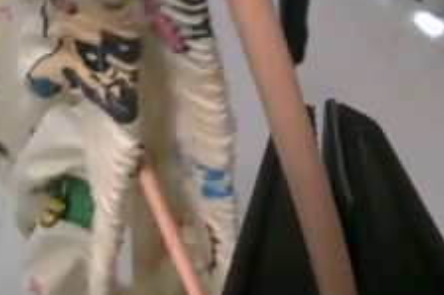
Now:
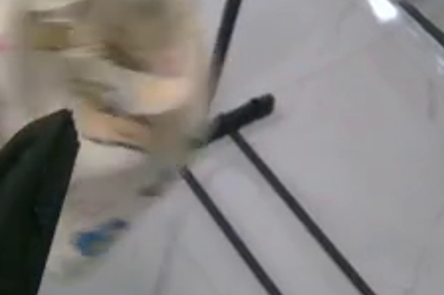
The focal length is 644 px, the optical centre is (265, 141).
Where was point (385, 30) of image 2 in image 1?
[440, 47]
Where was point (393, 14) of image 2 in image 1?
[443, 29]
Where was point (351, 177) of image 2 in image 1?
out of view
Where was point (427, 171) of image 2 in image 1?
out of view
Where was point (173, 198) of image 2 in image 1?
hidden
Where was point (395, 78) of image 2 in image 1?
out of view
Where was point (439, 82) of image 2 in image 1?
out of view
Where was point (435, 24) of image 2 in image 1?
out of view
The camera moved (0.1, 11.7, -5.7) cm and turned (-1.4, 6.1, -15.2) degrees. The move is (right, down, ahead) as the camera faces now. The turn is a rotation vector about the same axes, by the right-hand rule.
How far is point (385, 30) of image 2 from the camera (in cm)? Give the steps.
In image 1: (440, 47)
Lens distortion: small
Without the rotation = (440, 47) rotated by (1.4, -6.1, 15.2) degrees = (389, 73)
Disparity in y = 73 - 30 = 43 px
Pixels from centre = 73 - 141 = -68 px
Depth = (focal length × move down - pixels from centre × move ahead) / disparity = (644 × 11.7 - (-68) × (-5.7)) / 43 = (7534.8 - 387.6) / 43 = 7147.2 / 43 = 166.2 cm
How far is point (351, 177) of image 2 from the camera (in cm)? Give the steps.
In image 1: out of view, so can't triangulate
Estimated depth ≈ 138.3 cm
